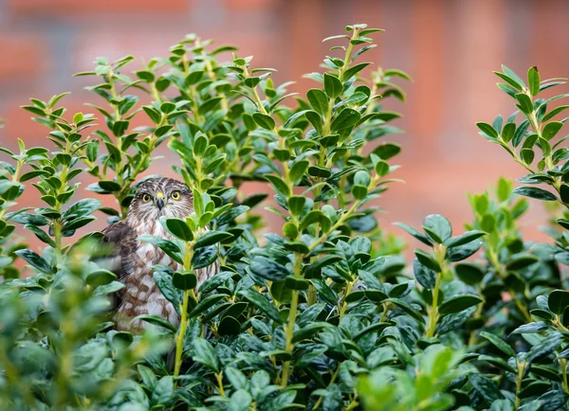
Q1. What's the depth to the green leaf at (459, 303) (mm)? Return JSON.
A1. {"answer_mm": 861}

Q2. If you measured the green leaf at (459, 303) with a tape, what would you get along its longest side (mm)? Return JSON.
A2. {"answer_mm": 32}

